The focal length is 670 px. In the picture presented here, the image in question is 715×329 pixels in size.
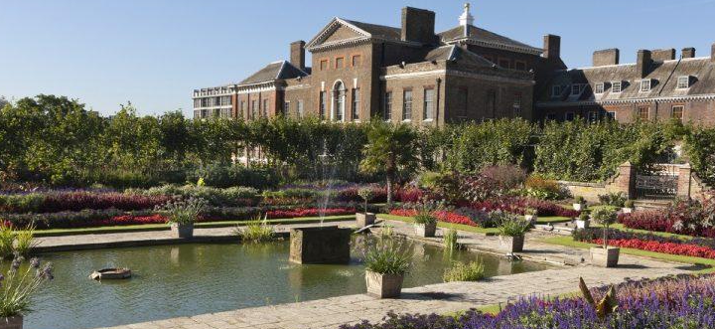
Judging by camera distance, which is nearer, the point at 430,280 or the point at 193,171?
the point at 430,280

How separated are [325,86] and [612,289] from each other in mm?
45013

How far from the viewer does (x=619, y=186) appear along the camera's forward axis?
28.1m

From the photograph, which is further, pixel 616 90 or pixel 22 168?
pixel 616 90

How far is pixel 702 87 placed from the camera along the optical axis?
4371 cm

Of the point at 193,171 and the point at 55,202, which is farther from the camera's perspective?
the point at 193,171

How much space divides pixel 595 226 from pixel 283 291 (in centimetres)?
1287

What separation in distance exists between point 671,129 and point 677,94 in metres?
17.1

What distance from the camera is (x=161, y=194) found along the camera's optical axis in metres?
22.6

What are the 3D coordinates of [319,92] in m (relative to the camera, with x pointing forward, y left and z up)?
(51.13, 2.92, 5.46)

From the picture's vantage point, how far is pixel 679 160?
30.4 metres

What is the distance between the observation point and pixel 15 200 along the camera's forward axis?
1828 centimetres

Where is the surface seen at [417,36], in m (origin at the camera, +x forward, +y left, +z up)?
(47.23, -4.23, 9.03)

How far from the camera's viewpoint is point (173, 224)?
53.6 ft

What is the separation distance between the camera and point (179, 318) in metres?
8.54

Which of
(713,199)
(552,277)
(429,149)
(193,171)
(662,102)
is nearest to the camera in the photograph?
(552,277)

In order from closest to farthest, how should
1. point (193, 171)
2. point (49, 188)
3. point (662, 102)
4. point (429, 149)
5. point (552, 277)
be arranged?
point (552, 277) < point (49, 188) < point (193, 171) < point (429, 149) < point (662, 102)

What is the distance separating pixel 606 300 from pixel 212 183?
24.2 meters

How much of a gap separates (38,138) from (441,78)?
2382cm

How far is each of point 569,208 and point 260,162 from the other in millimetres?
17432

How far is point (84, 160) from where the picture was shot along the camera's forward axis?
28014 mm

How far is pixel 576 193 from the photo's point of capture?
30026 mm

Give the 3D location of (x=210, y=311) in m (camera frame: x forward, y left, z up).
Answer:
(9.65, 2.13, -2.12)
